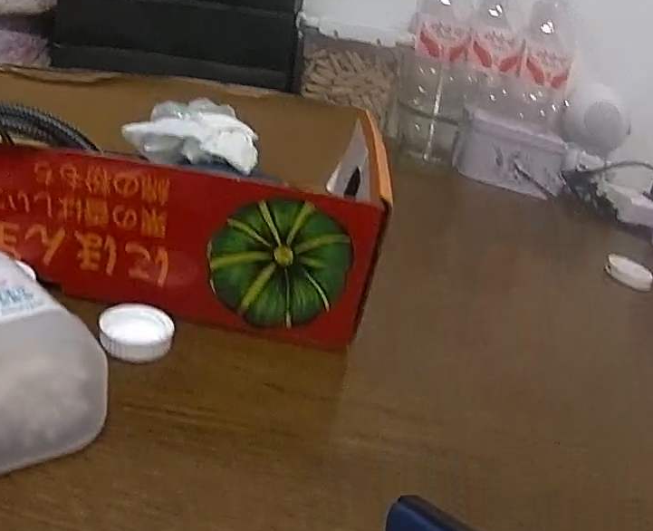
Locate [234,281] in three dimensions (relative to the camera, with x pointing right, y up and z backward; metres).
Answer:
(-0.039, -0.007, -0.285)

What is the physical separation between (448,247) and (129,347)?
0.268 metres

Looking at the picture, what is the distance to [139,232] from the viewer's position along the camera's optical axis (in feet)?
0.907

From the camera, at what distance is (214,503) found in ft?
0.655

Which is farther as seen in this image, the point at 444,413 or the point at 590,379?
the point at 590,379

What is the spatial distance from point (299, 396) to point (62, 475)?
10.2 centimetres

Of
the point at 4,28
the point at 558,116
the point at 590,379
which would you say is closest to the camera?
the point at 590,379

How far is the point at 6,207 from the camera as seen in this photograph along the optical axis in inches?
10.73

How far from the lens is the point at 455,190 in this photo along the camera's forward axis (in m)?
0.614

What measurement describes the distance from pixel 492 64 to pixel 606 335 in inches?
16.38

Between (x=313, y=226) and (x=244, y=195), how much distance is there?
30 millimetres

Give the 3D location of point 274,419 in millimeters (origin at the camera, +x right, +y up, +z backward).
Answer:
(-19, -57, -247)

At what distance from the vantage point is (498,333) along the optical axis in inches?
14.18

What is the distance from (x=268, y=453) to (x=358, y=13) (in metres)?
0.640

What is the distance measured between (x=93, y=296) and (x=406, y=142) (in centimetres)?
44.5

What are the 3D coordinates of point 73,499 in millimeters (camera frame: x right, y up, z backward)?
(-75, -71, -185)

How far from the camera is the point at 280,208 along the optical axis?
10.66 inches

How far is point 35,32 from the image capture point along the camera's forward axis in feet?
2.245

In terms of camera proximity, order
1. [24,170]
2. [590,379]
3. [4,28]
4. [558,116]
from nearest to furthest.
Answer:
[24,170]
[590,379]
[4,28]
[558,116]

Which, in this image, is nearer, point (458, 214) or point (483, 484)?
point (483, 484)

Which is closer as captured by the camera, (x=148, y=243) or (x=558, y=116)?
(x=148, y=243)

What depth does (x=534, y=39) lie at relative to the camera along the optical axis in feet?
2.359

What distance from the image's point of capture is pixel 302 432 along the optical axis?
0.243 metres
